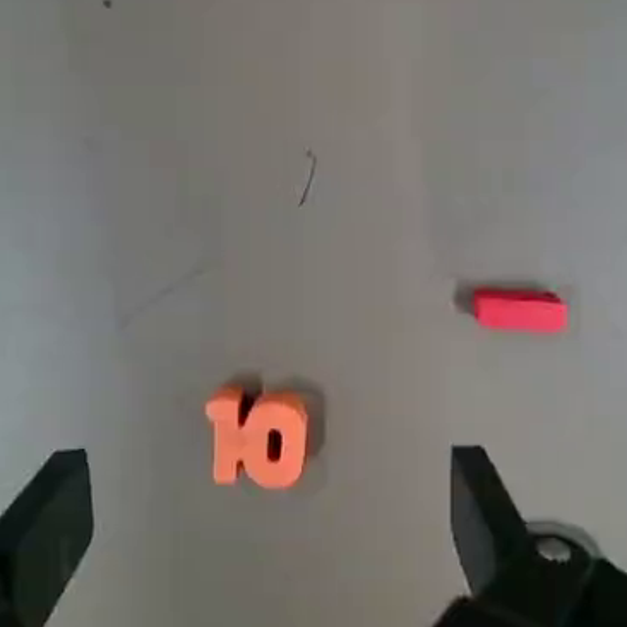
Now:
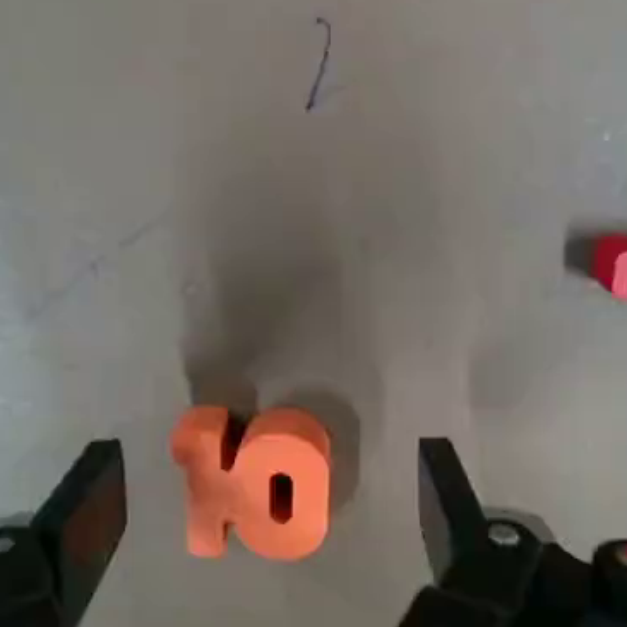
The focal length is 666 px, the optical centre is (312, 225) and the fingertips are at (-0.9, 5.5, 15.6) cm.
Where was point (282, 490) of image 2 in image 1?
[275, 441]
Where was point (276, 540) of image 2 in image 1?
[271, 474]
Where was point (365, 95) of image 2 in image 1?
[334, 197]
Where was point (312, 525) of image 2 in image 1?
[294, 464]
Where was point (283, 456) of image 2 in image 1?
[277, 419]
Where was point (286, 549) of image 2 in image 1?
[277, 479]
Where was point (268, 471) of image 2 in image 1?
[266, 429]
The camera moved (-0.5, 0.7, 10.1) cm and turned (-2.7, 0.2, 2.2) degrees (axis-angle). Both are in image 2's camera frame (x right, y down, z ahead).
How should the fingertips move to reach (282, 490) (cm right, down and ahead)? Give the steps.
Match in image 1: (275, 441)
Lens distortion: small
With the camera's turn undone = (275, 441) rotated by (2.7, -0.2, -2.2) degrees = (281, 408)
Shift in y = 408 - 490 = -82 px
Pixels from centre = 408 - 225 = 183 px
Depth = (focal length · move down - pixels from centre · move ahead) / shift = (666 · 0.7 - 183 · 10.1) / (-82) = (466.2 - 1848.3) / (-82) = -1382.1 / (-82) = 16.9 cm
Right of the camera = (x - centre x) · depth / focal length = (282 - 312) · 16.9 / 666 = -0.8 cm
Down from the camera = (y - centre y) · depth / focal length = (490 - 225) · 16.9 / 666 = 6.7 cm
Offset = (right, down, depth) - fingertips = (-0.8, 6.7, 16.9) - (-0.9, 5.5, 15.6) = (0.1, 1.2, 1.3) cm
Would the fingertips close on that exact spot? maybe
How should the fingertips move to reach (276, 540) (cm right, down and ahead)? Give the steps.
Match in image 1: (271, 474)
Lens distortion: small
With the camera's turn undone = (271, 474) rotated by (2.7, -0.2, -2.2) degrees = (278, 440)
Shift in y = 440 - 540 = -100 px
Pixels from centre = 440 - 225 = 215 px
Depth = (focal length · move down - pixels from centre · move ahead) / shift = (666 · 0.7 - 215 · 10.1) / (-100) = (466.2 - 2171.5) / (-100) = -1705.3 / (-100) = 17.1 cm
Right of the camera = (x - centre x) · depth / focal length = (276 - 312) · 17.1 / 666 = -0.9 cm
Down from the camera = (y - centre y) · depth / focal length = (540 - 225) · 17.1 / 666 = 8.1 cm
Offset = (right, down, depth) - fingertips = (-0.9, 8.1, 17.1) - (-0.9, 5.5, 15.6) = (0.0, 2.6, 1.5) cm
Would the fingertips close on that exact spot? no
